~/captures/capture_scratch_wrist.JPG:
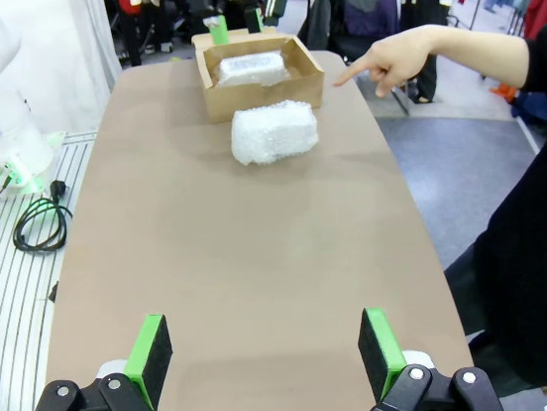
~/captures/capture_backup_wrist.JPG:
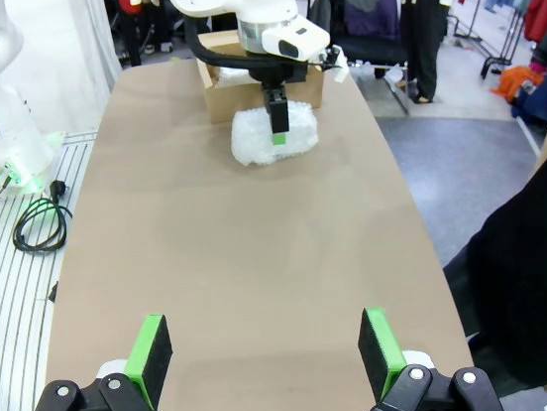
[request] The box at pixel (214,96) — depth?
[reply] 67.8 cm
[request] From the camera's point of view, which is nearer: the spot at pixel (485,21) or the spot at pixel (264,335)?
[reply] the spot at pixel (264,335)
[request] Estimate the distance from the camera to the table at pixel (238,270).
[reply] 51.1 cm
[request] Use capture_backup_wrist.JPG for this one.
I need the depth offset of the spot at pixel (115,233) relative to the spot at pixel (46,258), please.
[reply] -11.0 cm
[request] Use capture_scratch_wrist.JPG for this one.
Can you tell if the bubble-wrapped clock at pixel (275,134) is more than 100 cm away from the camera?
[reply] nope
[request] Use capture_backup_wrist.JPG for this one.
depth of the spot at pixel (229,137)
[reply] 69.6 cm
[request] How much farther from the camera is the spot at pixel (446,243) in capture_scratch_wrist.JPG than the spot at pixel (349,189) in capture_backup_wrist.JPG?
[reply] 102.3 cm
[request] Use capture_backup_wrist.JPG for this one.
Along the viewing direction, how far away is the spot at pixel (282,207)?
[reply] 58.5 cm
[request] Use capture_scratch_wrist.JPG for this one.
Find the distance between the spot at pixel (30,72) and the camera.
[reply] 153.8 cm
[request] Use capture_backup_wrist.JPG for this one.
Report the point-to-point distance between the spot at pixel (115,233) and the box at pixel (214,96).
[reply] 32.1 cm
